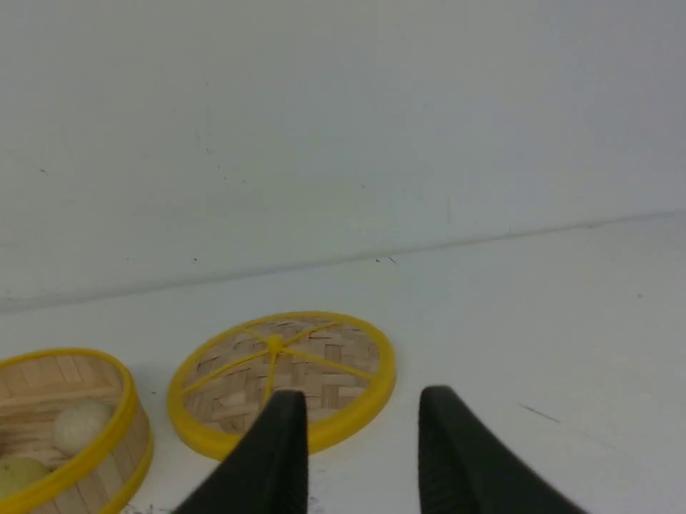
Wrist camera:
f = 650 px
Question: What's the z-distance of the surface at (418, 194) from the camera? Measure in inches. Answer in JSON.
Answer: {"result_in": 32.6}

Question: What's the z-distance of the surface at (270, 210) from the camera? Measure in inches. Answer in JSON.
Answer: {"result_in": 33.1}

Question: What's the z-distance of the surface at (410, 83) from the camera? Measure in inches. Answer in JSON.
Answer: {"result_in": 30.2}

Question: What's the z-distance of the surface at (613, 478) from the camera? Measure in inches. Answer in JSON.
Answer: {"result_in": 18.2}

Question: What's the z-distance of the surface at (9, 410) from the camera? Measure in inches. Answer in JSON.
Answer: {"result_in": 24.1}

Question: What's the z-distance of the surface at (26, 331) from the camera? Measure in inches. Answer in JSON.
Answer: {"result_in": 32.5}

